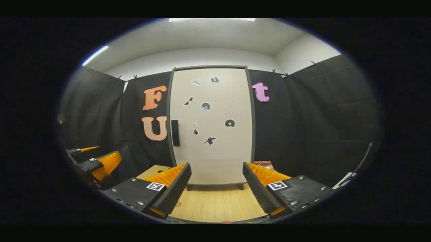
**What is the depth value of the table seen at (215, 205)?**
Somewhere near 429 mm.

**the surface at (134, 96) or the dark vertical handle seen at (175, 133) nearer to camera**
Closer: the dark vertical handle seen at (175, 133)

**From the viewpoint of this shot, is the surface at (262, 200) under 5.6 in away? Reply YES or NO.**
YES

